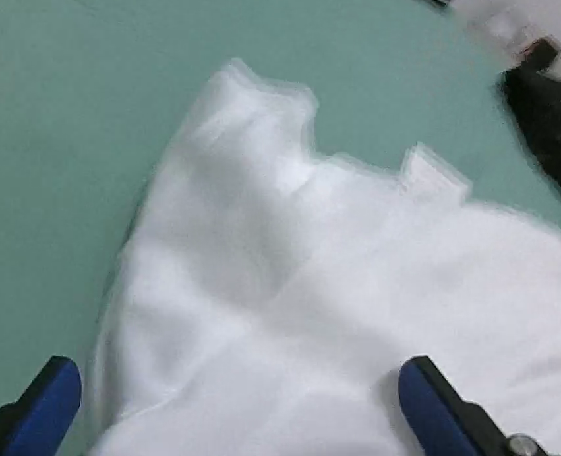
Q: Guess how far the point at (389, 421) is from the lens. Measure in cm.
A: Approximately 11.0 centimetres
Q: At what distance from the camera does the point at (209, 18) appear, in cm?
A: Approximately 33.2 centimetres
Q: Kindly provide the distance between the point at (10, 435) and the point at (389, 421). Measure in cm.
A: Approximately 10.3 centimetres
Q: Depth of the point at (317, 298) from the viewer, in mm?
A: Approximately 128 millimetres
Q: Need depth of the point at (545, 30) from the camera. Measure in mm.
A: Approximately 1966 millimetres
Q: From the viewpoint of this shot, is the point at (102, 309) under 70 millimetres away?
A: No
